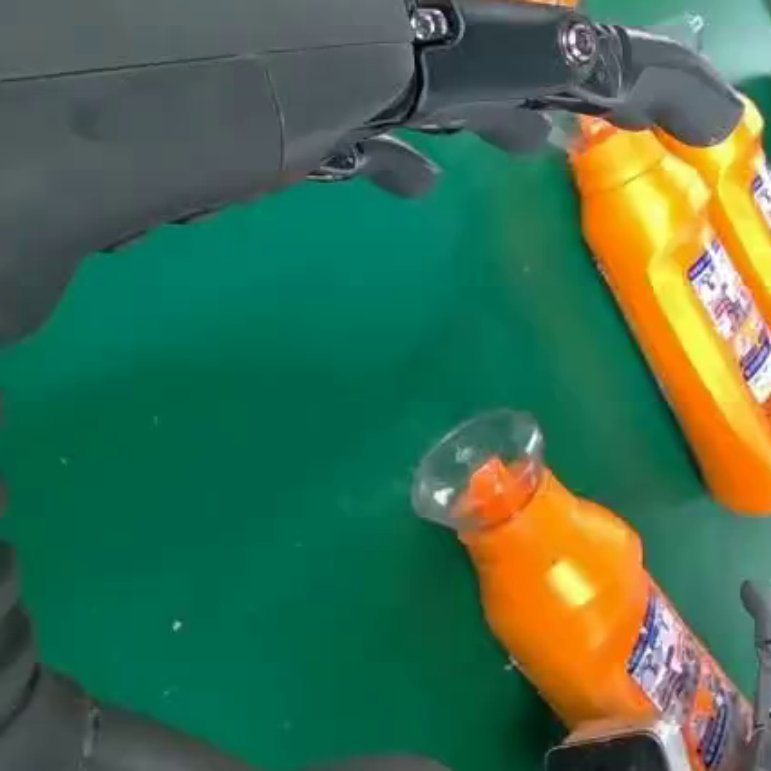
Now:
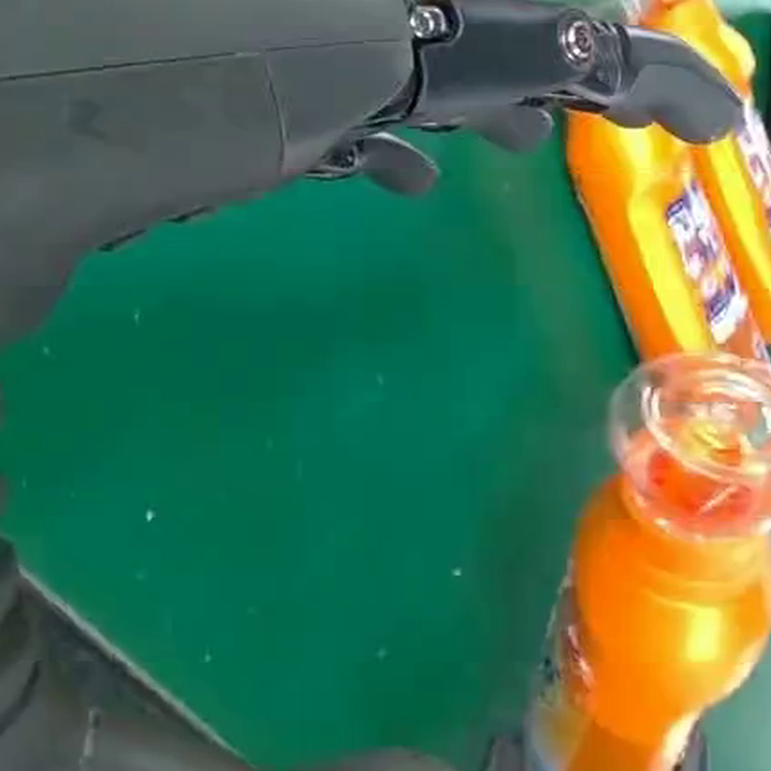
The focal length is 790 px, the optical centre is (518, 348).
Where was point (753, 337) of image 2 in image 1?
out of view
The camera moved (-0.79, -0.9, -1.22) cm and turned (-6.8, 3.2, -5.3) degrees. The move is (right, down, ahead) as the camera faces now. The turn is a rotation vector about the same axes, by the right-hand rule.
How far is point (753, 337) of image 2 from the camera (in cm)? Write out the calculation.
Same point in image 1: out of view, so can't triangulate
Depth by eye ≈ 51.9 cm
